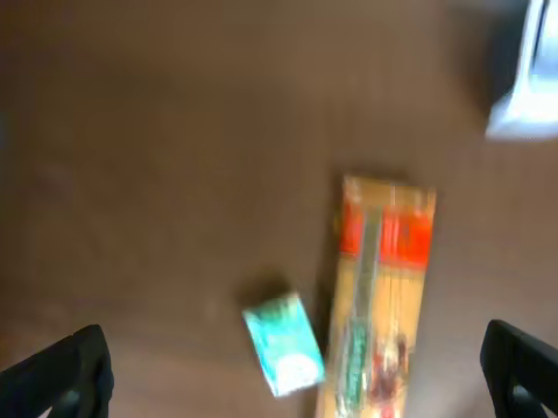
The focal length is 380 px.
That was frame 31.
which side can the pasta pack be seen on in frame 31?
right
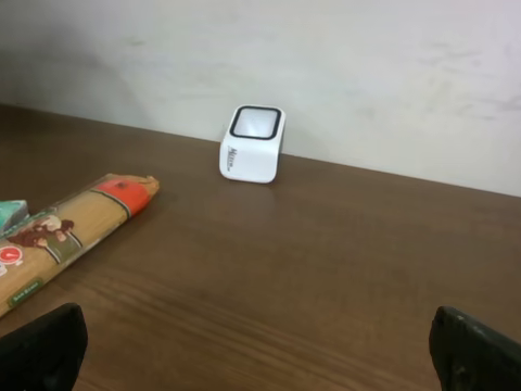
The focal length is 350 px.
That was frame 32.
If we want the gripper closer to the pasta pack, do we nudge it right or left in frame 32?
left
